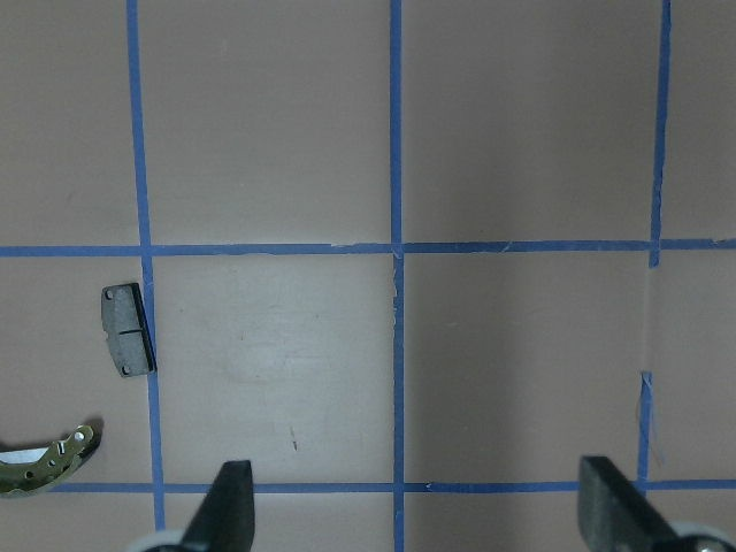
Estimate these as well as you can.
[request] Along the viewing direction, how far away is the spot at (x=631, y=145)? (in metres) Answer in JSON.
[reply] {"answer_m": 0.492}
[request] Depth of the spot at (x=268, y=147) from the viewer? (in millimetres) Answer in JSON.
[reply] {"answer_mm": 496}
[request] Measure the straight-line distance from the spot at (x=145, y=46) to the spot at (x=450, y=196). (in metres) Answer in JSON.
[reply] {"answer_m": 0.311}
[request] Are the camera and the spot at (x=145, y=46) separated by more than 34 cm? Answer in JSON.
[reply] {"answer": true}
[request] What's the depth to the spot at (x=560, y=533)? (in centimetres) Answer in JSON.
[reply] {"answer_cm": 53.7}
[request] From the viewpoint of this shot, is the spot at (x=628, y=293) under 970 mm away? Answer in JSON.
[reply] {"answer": true}
